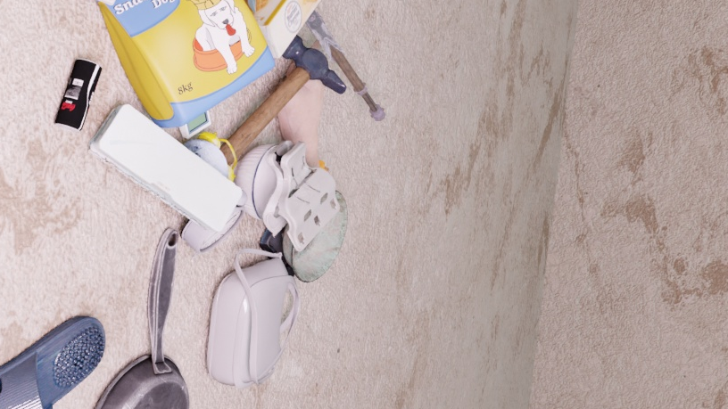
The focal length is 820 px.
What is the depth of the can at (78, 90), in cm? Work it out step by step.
Opposite edges: (89, 60), (67, 126)
Real span ~ 7.9 cm
Span in the image = sqrt((89 - 67)**2 + (126 - 60)**2) = 70 px
Depth = focal length * real span / span in the image = 820 * 7.9 / 70 = 92.5 cm
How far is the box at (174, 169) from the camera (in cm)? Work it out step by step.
Opposite edges: (103, 123), (233, 215)
Real span ~ 19.6 cm
Span in the image = sqrt((233 - 103)**2 + (215 - 123)**2) = 159 px
Depth = focal length * real span / span in the image = 820 * 19.6 / 159 = 101.1 cm
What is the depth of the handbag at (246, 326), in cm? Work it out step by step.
Opposite edges: (275, 252), (224, 383)
Real span ~ 21.8 cm
Span in the image = sqrt((275 - 224)**2 + (383 - 252)**2) = 141 px
Depth = focal length * real span / span in the image = 820 * 21.8 / 141 = 126.8 cm
